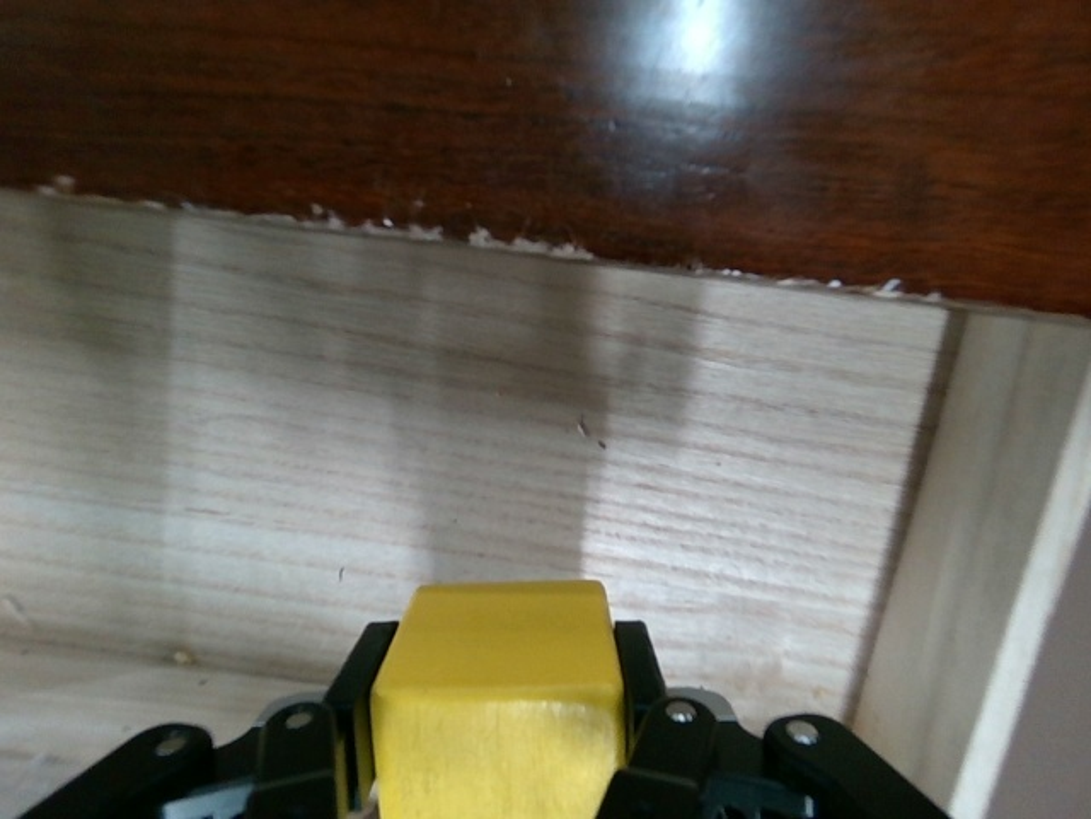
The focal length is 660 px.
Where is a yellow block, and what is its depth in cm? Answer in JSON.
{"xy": [498, 698], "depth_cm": 12.7}
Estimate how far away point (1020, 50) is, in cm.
10.8
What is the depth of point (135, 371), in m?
0.207
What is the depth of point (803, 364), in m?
0.205
